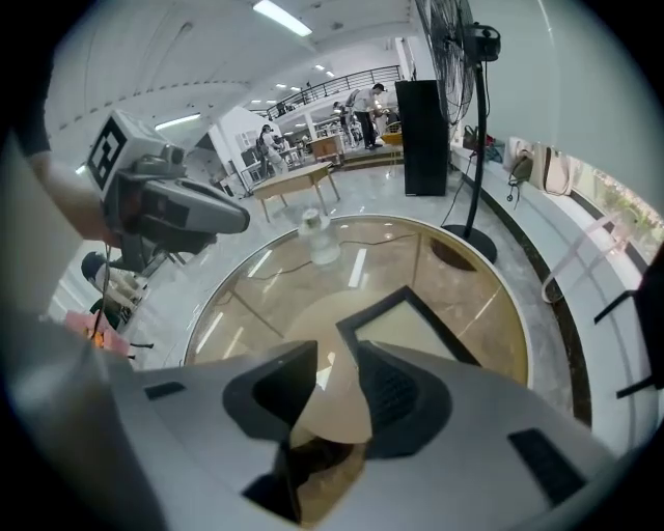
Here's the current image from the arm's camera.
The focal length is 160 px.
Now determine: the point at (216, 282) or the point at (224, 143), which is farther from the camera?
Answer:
point at (224, 143)
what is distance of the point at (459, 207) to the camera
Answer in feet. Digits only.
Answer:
3.6
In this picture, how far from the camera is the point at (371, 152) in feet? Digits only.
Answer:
9.3
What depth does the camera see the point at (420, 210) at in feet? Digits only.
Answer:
4.0
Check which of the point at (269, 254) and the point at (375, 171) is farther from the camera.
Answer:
point at (375, 171)
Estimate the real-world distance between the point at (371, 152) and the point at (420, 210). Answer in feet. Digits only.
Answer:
8.1
